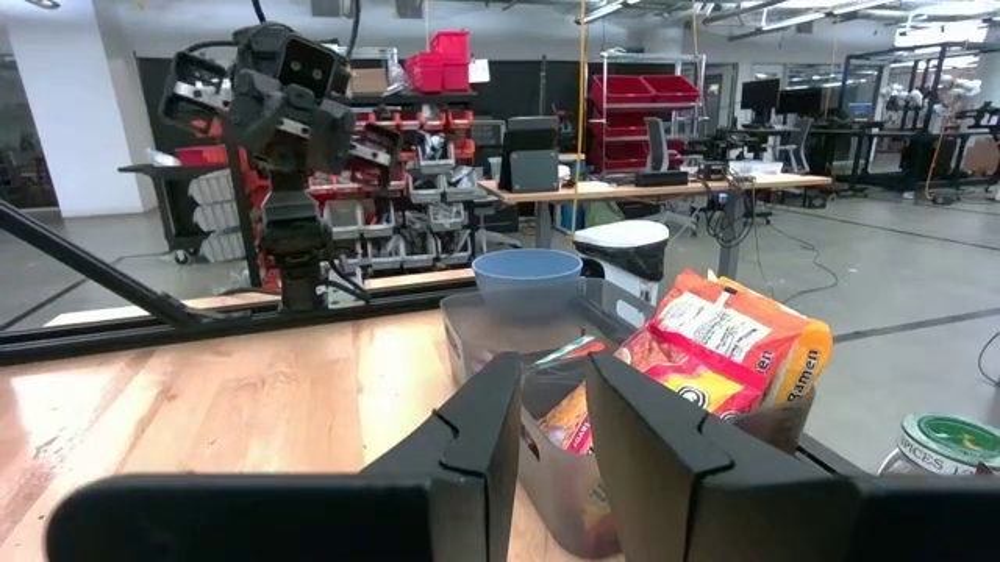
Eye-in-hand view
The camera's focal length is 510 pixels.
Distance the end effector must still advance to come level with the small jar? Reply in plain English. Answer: The small jar lies ahead of the gripper tips, along the gripper axis, by 3.6 inches.
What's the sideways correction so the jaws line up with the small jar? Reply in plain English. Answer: The horizontal offset in the image from the tool tip to the small jar is 7.5 inches to the right.
